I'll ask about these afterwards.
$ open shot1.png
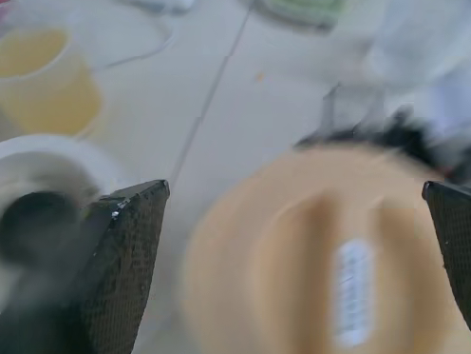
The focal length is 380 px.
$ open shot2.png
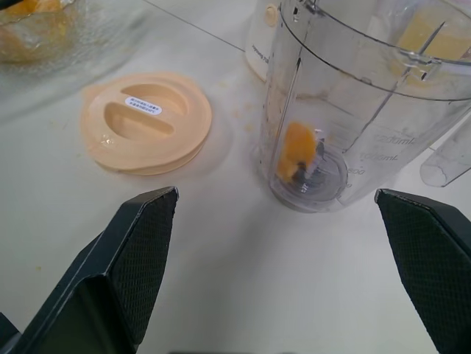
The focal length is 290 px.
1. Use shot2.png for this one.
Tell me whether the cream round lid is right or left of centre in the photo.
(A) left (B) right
A
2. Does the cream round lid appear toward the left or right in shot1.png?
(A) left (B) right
B
